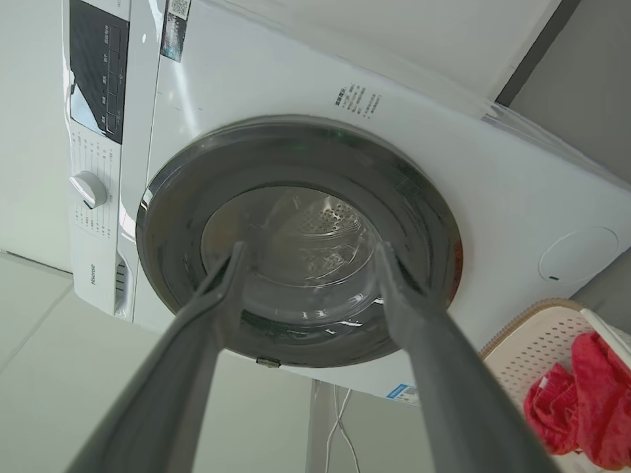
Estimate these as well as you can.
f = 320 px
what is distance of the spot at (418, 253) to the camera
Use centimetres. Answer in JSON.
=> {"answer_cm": 45.5}
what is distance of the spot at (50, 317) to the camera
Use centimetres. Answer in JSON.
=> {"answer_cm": 118.6}
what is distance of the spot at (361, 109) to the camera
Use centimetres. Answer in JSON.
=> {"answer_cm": 37.9}
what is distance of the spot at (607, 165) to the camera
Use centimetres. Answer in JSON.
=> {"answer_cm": 59.0}
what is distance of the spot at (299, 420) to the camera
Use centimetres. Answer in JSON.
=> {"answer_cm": 137.2}
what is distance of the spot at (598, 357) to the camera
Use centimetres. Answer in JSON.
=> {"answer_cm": 42.6}
